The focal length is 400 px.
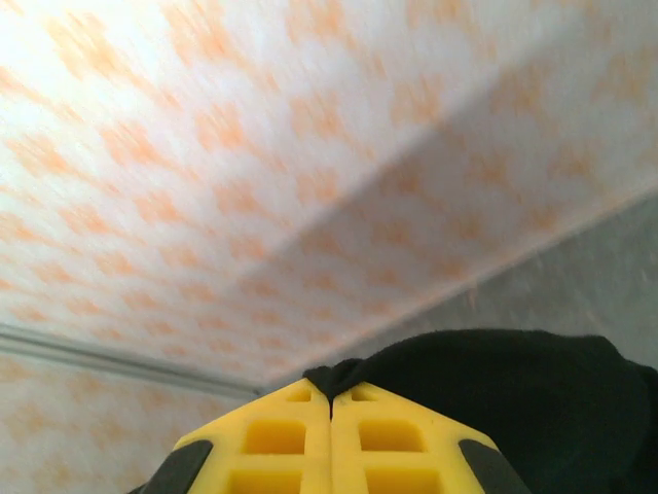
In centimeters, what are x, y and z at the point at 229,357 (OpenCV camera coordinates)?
(-20.7, 22.8, 80.3)

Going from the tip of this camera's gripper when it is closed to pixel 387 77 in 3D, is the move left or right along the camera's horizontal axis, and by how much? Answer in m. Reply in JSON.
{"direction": "right", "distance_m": 0.047}

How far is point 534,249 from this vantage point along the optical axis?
53.4 centimetres

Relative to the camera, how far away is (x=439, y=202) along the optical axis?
18.86 inches

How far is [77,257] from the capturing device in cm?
53.1

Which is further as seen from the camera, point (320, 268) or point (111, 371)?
point (111, 371)

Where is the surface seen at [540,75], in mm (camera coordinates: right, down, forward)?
(185, -150, 356)

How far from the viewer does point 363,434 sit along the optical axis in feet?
0.23

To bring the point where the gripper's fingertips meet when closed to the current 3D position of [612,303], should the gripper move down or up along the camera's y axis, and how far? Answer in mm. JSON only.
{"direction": "down", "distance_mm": 31}

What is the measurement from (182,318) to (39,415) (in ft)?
0.91

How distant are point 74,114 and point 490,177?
42.5 cm

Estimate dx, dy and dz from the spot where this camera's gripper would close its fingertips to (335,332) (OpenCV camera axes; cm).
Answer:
(0.4, 12.7, 63.8)

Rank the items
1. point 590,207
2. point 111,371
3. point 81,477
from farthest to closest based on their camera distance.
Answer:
1. point 111,371
2. point 81,477
3. point 590,207

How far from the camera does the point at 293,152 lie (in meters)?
0.41

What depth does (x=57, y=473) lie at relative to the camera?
0.63 meters

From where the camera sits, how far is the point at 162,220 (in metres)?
0.48

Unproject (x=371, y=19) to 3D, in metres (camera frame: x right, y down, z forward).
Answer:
(0.030, -0.176, 0.313)

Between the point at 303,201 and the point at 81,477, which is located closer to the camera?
the point at 303,201

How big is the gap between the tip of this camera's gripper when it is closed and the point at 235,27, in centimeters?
30.9

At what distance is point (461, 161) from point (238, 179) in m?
0.24

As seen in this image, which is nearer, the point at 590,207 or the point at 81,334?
the point at 590,207

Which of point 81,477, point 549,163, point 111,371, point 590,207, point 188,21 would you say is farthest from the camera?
point 111,371

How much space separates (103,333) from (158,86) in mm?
527

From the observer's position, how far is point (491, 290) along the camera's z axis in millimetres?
558

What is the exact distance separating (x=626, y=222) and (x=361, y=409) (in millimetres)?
516

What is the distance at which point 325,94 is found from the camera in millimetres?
363

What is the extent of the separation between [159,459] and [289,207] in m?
0.59
